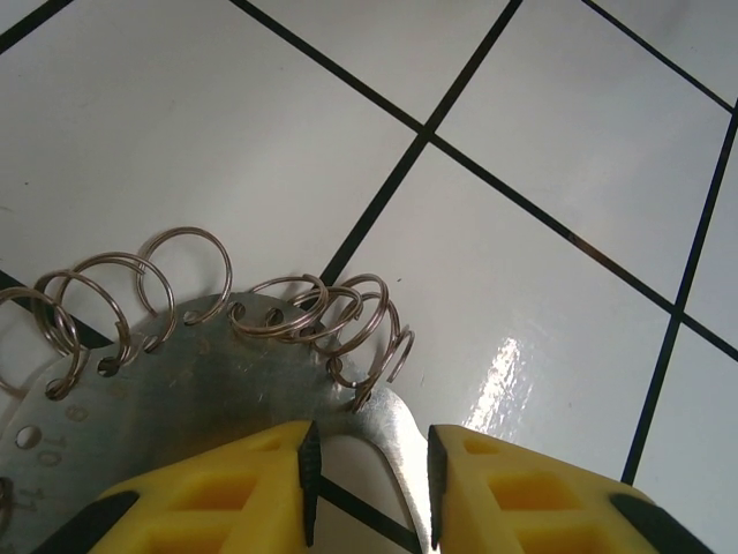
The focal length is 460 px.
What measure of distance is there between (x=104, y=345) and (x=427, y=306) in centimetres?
7.9

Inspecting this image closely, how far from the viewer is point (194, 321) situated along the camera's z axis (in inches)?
4.12

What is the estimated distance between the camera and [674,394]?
0.138 m

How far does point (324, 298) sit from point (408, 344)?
25 mm

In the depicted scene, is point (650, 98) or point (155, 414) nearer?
point (155, 414)

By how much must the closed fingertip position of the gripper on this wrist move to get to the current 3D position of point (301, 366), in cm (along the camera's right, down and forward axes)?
(-1.7, -1.3, 1.6)

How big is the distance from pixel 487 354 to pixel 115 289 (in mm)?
95

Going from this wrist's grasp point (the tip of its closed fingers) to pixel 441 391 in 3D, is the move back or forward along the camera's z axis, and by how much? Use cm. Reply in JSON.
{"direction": "forward", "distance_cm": 2.5}

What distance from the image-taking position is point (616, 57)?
0.173 metres

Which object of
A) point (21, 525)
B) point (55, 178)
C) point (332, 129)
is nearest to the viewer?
point (21, 525)

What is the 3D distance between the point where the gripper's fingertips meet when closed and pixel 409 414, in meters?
0.023

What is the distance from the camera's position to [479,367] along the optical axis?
12.4 cm

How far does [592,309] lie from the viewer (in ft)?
0.454

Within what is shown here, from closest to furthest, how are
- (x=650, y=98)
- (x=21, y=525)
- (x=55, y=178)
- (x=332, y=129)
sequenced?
(x=21, y=525)
(x=55, y=178)
(x=332, y=129)
(x=650, y=98)

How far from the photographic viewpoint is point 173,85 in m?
0.122

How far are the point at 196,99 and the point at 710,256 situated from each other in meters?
0.175

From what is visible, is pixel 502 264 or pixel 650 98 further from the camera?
pixel 650 98

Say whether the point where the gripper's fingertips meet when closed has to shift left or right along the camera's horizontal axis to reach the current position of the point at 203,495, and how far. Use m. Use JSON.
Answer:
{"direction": "left", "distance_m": 0.027}

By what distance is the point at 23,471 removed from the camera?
8.8 centimetres

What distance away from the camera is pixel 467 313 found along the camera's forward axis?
0.417ft

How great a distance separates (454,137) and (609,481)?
0.106 metres

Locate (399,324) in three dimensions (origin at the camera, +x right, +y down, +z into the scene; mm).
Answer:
(9, 12, 121)

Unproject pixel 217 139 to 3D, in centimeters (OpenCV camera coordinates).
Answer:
(-4.0, -3.8, 12.2)

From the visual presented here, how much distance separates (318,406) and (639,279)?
0.364 ft

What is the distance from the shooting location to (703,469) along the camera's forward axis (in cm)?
13.3

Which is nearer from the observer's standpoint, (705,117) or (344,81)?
(344,81)

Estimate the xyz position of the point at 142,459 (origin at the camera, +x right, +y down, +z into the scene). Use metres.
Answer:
(-0.047, 0.038, 0.094)
